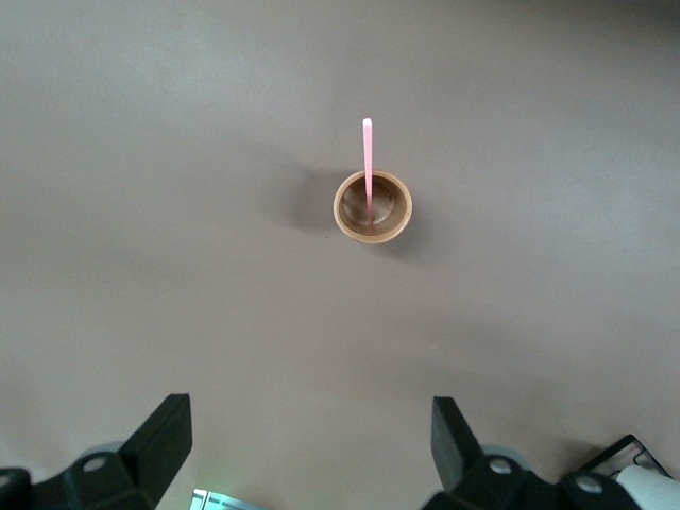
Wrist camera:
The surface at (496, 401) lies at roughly 24 inches from the camera.
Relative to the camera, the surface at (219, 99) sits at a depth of 21 inches.
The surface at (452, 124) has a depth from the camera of 21 inches.
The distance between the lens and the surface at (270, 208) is 22 inches.
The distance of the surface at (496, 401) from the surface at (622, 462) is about 9 inches.
